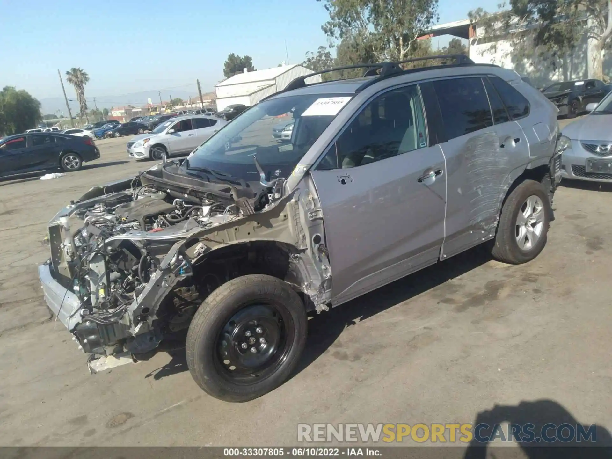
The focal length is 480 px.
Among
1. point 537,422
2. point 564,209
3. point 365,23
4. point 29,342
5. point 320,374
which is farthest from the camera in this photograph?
point 365,23

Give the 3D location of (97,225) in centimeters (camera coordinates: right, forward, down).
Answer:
(-156, 360, -3)

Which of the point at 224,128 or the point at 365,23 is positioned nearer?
the point at 224,128

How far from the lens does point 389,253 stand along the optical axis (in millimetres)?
3742

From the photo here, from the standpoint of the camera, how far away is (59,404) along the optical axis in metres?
3.42

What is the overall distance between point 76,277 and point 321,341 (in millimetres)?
1915

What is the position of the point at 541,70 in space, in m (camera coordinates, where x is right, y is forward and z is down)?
(18.72, 38.31, -12.61)

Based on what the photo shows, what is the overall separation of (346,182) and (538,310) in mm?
2117

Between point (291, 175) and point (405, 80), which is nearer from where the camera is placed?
point (291, 175)

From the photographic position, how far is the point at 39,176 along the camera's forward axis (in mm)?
17281

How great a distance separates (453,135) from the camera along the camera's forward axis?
13.4 feet

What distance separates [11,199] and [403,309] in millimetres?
11661

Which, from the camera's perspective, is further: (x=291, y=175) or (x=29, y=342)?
(x=29, y=342)

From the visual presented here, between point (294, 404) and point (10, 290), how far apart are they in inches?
161

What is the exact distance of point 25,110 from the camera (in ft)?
188

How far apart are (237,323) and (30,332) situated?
102 inches

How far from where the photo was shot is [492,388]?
10.5ft

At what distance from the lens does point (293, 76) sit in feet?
209

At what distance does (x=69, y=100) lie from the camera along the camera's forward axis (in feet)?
258

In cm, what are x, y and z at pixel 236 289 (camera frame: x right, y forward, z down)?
(-44, 304, 38)

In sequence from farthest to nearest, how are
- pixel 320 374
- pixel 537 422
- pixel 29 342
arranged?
pixel 29 342 → pixel 320 374 → pixel 537 422

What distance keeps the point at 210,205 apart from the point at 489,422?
2290 millimetres

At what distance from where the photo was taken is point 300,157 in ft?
11.5
